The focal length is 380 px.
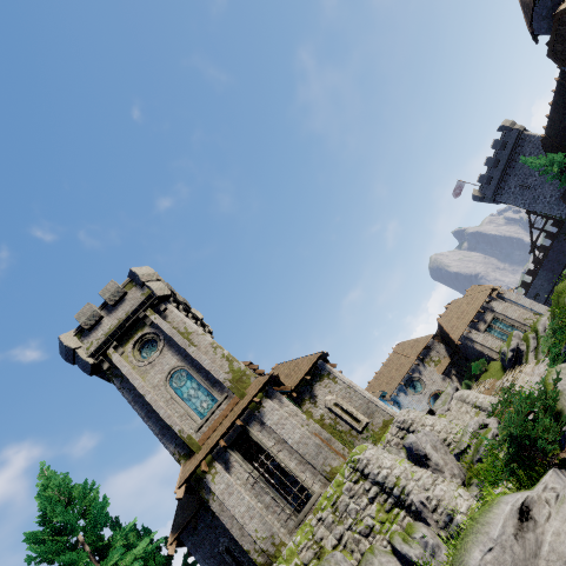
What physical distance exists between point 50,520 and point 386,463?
16.1 m

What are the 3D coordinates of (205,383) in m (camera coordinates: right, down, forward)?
(-4.27, 5.65, 21.25)

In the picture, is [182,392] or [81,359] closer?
[182,392]

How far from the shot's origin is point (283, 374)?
78.8 feet

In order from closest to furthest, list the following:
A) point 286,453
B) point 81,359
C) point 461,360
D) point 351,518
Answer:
point 351,518 → point 286,453 → point 81,359 → point 461,360

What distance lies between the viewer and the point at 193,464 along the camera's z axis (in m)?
18.6

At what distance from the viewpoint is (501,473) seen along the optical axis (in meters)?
7.87

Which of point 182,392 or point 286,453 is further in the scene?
point 182,392

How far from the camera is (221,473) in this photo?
17936 mm

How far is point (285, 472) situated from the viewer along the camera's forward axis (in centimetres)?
1929

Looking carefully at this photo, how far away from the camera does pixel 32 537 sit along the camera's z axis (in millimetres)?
17778

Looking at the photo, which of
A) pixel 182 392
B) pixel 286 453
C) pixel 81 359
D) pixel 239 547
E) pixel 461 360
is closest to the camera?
pixel 286 453

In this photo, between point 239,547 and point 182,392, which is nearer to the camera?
point 239,547

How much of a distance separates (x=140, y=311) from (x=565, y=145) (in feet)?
136

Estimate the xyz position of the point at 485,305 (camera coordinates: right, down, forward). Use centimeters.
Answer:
(2029, 230, 3606)

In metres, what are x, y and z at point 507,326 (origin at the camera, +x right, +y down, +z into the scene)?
(21.69, 4.25, 34.48)

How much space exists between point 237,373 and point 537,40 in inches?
1512

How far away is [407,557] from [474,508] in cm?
291

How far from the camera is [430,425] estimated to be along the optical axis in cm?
1779

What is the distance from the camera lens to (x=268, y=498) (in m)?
16.7

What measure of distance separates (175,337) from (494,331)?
2924cm

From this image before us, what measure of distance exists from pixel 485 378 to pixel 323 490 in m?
22.6

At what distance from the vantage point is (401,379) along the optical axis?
1479 inches
